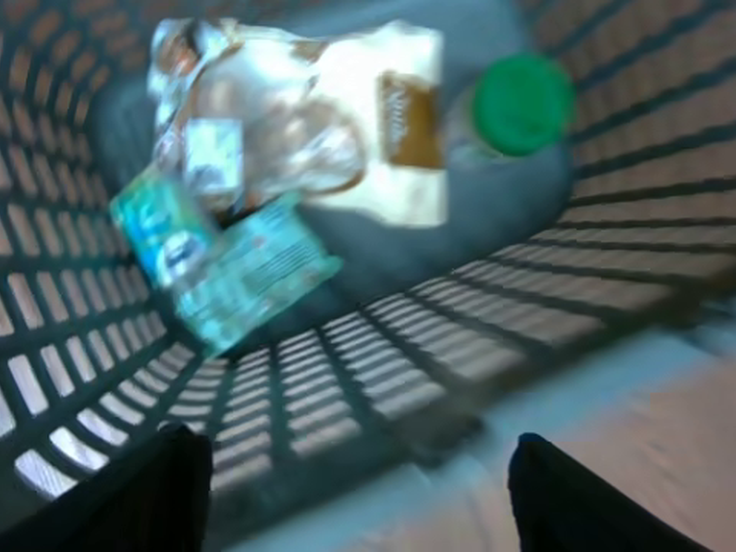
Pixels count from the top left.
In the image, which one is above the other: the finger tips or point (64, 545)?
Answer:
the finger tips
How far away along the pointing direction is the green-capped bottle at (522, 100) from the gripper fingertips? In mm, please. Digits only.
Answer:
282
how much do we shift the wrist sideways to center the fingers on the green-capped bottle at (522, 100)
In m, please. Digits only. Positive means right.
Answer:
0.11
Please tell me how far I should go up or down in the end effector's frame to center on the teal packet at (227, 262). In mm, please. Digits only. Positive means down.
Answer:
80
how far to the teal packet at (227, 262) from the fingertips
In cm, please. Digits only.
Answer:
29
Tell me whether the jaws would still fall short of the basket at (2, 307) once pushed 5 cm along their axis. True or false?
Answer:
true
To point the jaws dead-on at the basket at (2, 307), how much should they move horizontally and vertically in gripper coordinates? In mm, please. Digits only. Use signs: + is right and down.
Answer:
[-143, 26]
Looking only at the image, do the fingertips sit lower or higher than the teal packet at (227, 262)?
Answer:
lower
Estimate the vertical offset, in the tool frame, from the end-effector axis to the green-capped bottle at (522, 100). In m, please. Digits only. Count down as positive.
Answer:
-0.03
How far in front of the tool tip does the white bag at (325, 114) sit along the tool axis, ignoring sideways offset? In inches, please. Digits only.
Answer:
12
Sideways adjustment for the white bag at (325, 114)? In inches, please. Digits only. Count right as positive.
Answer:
-1
